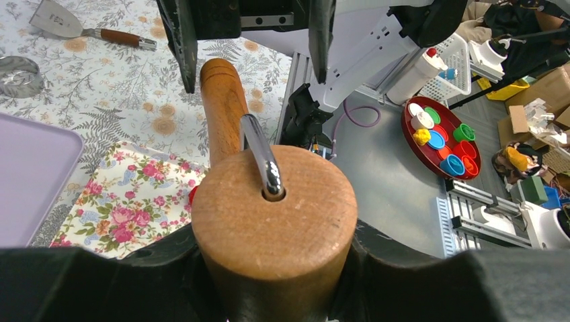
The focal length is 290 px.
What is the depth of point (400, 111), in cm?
90.3
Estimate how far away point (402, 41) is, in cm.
45.0
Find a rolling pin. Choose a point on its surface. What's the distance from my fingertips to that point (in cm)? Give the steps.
Where the fingertips would meet: at (282, 200), depth ≈ 14.9 cm
Rolling pin: at (273, 244), depth ≈ 5.9 cm
Forward = object depth - fingertip depth = 5.9 - 14.9 = -9.0 cm
Right of the fingertips ≈ 0.0 cm
Down from the fingertips ≈ -0.2 cm
Total distance = √(forward² + right² + down²) = √((-9.0)² + 0.0² + (-0.2)²) = 9.0 cm
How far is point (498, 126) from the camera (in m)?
2.743
